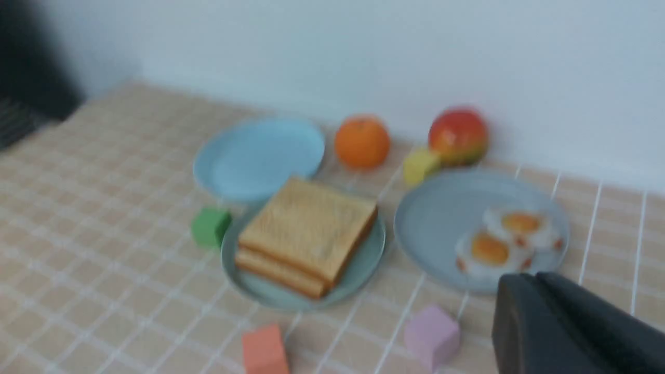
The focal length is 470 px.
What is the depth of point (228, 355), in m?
0.451
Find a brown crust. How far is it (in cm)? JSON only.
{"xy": [313, 271], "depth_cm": 47.5}
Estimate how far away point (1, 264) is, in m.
0.581
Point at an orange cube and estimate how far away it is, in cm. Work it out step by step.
Location: (264, 355)
Edge pixels: (243, 356), (284, 348)
Size in the image = √((284 - 243)² + (356 - 348)²) = 42 px
True size ≈ 3.5 cm
Depth = focal length · true size / size in the image = 470 · 3.5 / 42 = 39.2 cm
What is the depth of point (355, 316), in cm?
47.0
